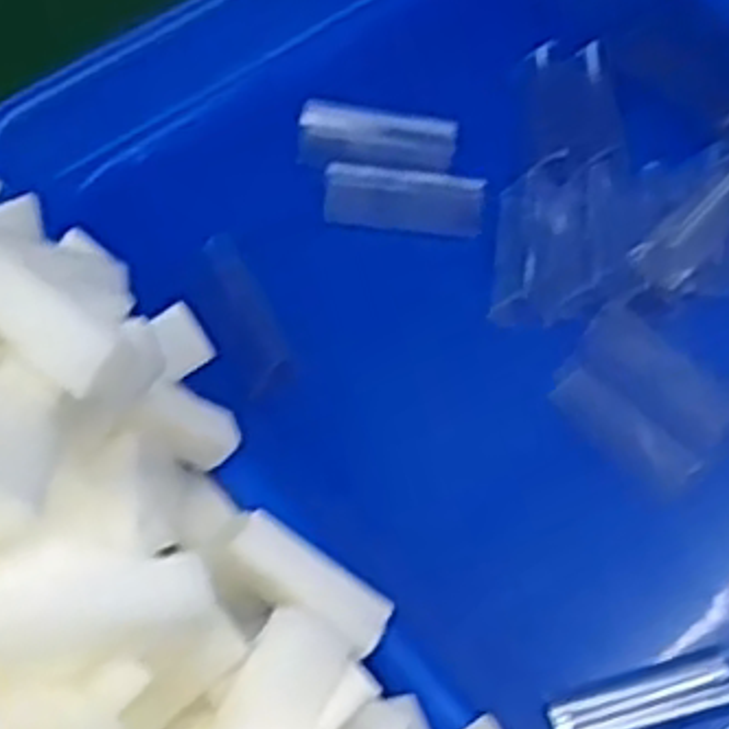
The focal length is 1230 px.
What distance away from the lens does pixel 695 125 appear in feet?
1.449

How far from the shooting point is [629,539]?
1.243ft

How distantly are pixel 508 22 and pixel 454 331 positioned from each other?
14.2 centimetres

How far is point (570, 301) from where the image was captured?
1.345ft

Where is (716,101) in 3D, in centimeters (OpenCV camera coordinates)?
(12.3, -9.0, 44.4)

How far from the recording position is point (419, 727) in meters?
0.311

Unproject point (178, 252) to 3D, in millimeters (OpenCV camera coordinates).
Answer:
(-63, -37, 426)

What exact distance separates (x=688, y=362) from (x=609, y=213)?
0.060 m

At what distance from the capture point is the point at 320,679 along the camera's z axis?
0.913ft

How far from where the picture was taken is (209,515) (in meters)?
0.354

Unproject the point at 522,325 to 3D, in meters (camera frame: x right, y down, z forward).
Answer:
(0.052, -0.012, 0.412)

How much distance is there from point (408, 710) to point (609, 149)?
22.3 cm

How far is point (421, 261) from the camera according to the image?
428 millimetres

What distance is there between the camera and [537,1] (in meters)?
0.490

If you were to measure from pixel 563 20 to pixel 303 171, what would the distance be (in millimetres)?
119

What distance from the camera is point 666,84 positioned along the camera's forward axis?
1.497 ft
